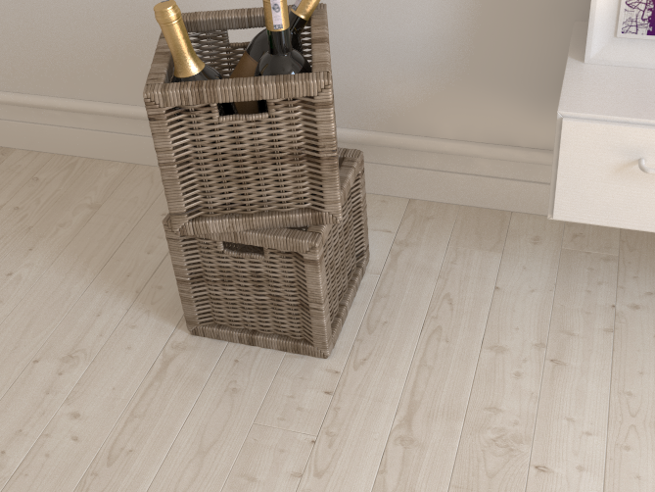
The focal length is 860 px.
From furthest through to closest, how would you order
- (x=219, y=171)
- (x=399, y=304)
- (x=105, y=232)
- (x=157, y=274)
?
(x=105, y=232)
(x=157, y=274)
(x=399, y=304)
(x=219, y=171)

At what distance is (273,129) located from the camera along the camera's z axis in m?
1.31

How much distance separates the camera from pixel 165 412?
4.89ft

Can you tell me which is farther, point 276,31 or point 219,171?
point 219,171

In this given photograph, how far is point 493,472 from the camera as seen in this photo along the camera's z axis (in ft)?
4.41

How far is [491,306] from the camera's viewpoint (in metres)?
1.62

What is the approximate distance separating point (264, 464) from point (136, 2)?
1.00 m

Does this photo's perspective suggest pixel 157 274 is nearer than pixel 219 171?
No

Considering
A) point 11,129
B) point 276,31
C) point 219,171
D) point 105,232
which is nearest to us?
point 276,31

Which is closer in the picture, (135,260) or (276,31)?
(276,31)

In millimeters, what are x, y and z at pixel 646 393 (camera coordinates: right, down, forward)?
(529, 244, 1435)

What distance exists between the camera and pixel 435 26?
64.1 inches

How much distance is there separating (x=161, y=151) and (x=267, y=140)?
6.4 inches

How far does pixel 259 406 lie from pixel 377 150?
636 mm

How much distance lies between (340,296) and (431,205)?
38 cm

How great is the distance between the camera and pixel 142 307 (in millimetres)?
1692

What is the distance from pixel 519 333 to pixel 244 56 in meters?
0.69

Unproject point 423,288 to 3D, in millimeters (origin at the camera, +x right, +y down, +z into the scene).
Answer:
(185, 81, 1672)

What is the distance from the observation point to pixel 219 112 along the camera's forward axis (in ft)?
4.30

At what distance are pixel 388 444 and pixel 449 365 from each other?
20 centimetres

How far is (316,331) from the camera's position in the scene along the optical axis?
4.96ft

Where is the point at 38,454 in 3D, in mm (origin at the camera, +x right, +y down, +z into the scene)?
(-466, 334, 1443)

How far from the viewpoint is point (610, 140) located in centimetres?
129
